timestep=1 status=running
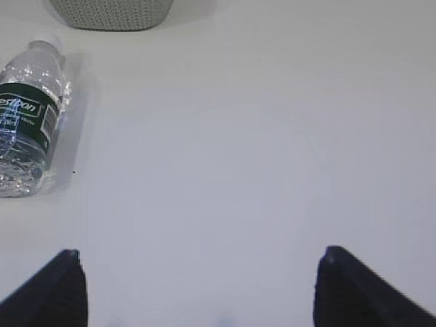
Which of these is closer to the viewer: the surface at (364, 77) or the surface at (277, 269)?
The surface at (277, 269)

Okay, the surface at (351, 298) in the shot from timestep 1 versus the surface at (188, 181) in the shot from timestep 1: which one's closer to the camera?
The surface at (351, 298) in the shot from timestep 1

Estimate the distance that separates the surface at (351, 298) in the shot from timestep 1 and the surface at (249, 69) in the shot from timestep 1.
414 mm

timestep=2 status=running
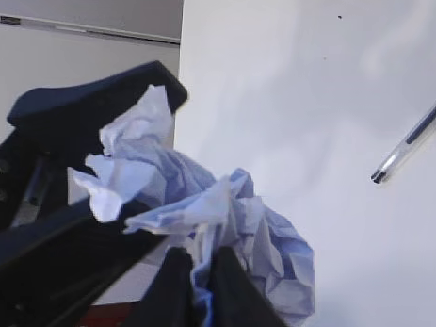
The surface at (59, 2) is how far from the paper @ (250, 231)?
1227 mm

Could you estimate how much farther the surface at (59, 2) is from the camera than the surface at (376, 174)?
842 mm

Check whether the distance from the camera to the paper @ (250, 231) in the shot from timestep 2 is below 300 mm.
Yes

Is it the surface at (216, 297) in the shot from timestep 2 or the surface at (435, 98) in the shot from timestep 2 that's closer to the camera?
The surface at (216, 297) in the shot from timestep 2

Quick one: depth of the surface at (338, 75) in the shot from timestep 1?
479 mm

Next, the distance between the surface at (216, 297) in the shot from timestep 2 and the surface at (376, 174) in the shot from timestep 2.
283 mm

